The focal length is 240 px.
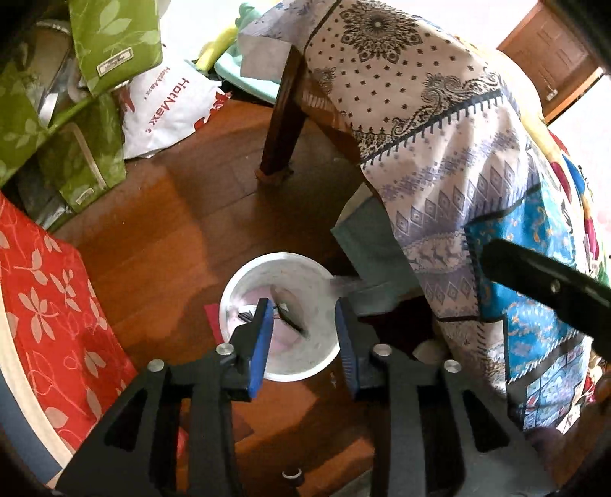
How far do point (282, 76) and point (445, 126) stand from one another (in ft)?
0.974

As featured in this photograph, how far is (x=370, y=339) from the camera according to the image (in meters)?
0.085

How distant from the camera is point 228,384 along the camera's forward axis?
0.213 ft

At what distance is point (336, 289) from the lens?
0.344 metres

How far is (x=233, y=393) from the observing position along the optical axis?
64 millimetres

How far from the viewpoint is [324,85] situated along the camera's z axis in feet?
0.824

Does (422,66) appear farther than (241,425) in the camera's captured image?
No

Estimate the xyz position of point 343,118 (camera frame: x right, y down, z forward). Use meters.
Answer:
(0.046, -0.156, 0.253)

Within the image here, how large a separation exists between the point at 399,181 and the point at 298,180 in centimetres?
44.7

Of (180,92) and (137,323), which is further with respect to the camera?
(180,92)

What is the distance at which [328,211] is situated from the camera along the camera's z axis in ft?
2.037

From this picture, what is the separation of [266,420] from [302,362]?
0.750ft

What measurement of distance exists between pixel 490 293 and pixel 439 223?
0.100 metres

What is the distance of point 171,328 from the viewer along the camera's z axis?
0.417m

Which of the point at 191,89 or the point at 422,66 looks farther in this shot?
the point at 191,89

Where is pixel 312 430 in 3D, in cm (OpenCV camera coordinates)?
(1.6, 42.6, 42.2)

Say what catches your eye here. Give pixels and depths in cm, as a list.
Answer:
- white bin (233, 282): 30.5 cm
- patterned bedspread (451, 160): 17.6 cm
- dark wooden bed leg (283, 125): 41.5 cm
- thin dark card (290, 319): 45.0 cm
- white HotMax bag (168, 103): 43.0 cm
- brown wooden floor (172, 213): 49.2 cm

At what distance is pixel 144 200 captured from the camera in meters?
0.477
